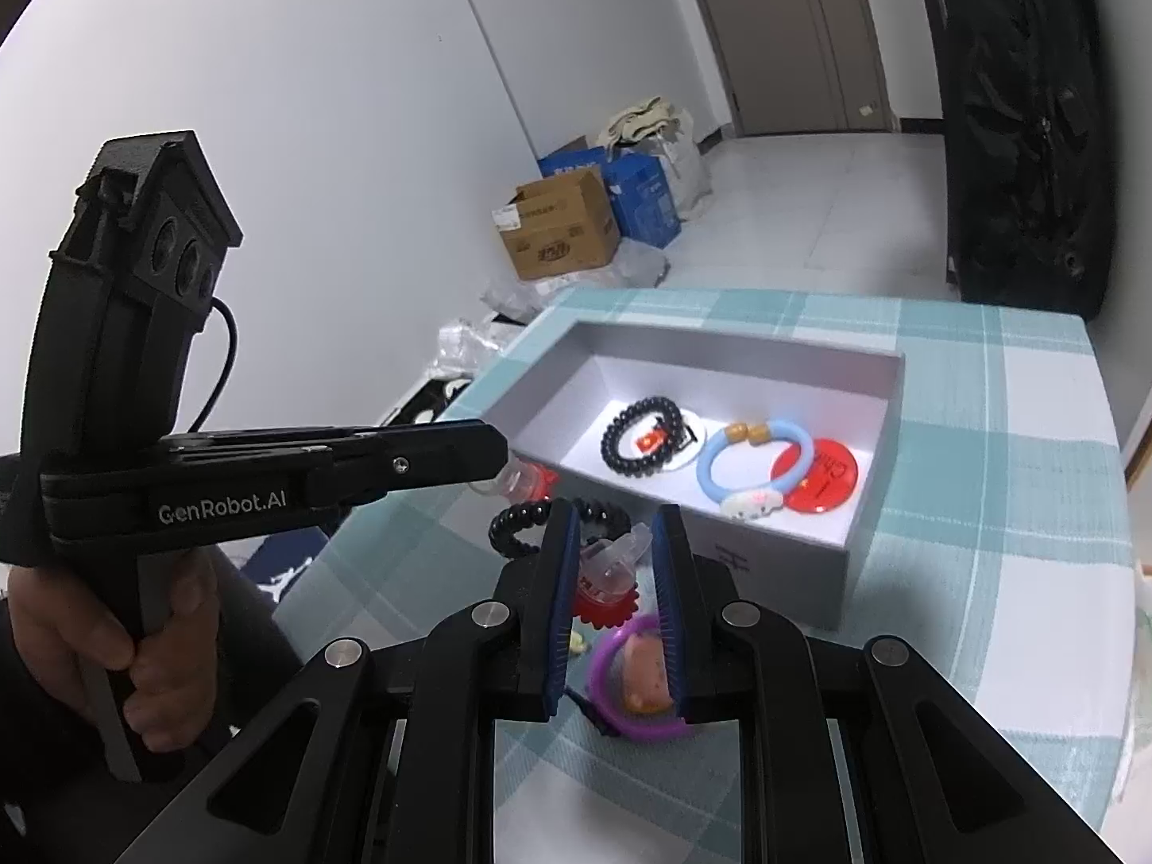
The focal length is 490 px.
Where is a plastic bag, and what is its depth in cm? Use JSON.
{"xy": [637, 264], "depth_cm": 123.3}
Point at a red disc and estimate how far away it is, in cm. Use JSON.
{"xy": [827, 486], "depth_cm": 20.3}
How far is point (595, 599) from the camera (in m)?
0.119
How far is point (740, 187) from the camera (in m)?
1.701
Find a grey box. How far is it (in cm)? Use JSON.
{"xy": [792, 562], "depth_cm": 14.1}
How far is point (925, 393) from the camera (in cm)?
23.0
